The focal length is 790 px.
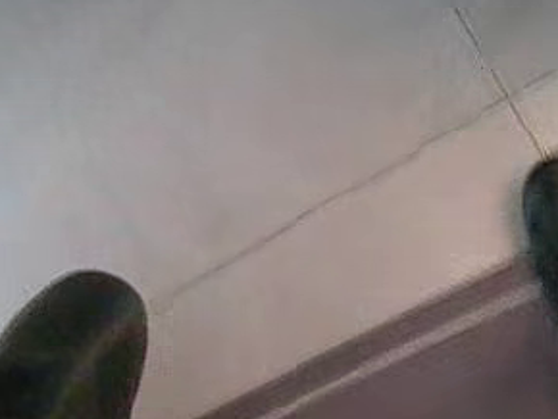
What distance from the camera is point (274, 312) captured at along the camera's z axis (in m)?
0.658

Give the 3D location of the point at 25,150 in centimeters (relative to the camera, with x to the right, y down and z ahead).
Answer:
(-22.3, -5.1, 70.5)

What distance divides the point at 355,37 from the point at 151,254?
0.818 ft

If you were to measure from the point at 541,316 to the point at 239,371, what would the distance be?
0.254 metres

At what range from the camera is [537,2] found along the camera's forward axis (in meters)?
0.607

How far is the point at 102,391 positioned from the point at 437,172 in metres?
0.564

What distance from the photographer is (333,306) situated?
64.5 centimetres

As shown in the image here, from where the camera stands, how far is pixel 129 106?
681 millimetres

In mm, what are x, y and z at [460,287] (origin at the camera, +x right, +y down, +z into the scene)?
(145, 62, 620)

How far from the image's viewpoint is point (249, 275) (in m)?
0.663

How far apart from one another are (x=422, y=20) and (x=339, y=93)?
85mm

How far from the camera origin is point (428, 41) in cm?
62.8

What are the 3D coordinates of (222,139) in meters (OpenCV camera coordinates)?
(-0.047, -0.058, 0.665)

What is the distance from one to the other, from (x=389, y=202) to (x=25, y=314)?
0.558m

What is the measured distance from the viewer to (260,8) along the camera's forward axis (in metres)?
0.656

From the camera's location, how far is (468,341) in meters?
0.620

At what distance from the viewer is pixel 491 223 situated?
61.6cm

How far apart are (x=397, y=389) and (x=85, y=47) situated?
0.391 m
